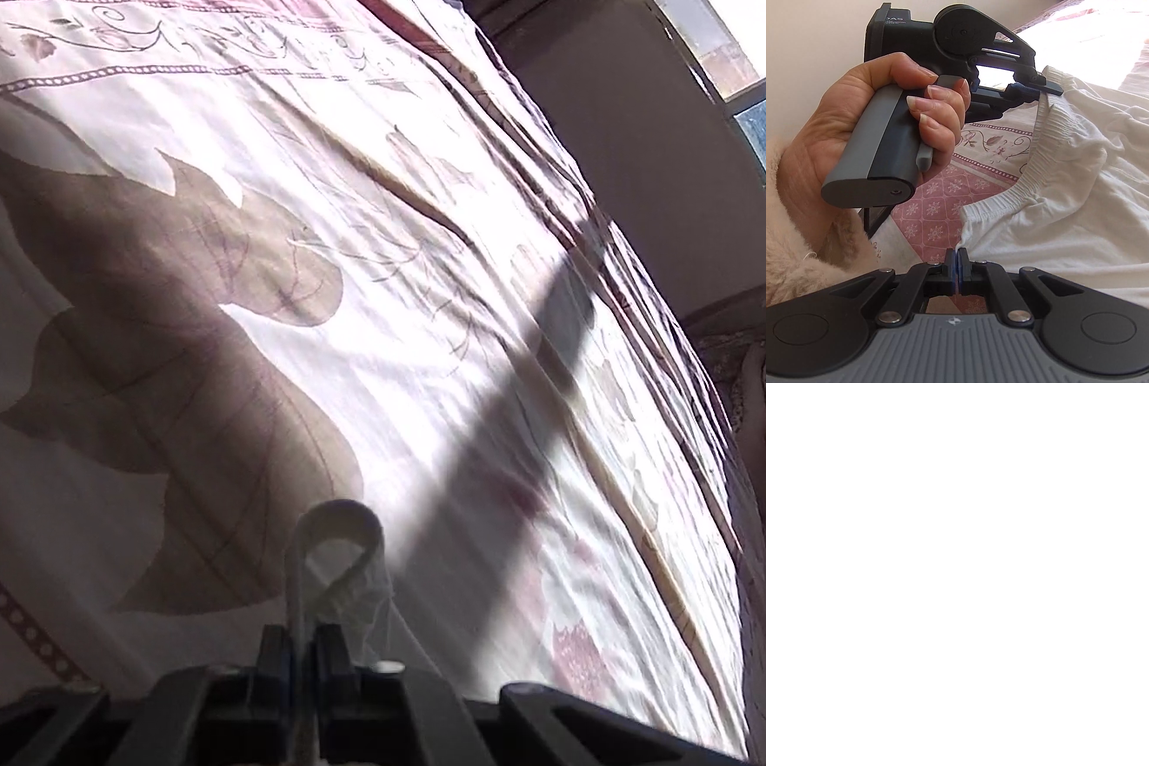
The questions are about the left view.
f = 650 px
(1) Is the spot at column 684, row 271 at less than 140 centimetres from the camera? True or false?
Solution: false
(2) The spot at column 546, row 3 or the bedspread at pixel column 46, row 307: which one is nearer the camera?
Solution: bedspread at pixel column 46, row 307
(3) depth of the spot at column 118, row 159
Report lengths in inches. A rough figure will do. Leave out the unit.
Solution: 9
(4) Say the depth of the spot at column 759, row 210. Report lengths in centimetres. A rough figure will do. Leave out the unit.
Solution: 202
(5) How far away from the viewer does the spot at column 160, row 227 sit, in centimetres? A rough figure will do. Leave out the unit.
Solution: 24
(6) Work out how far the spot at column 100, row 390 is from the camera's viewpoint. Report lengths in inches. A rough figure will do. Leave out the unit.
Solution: 7
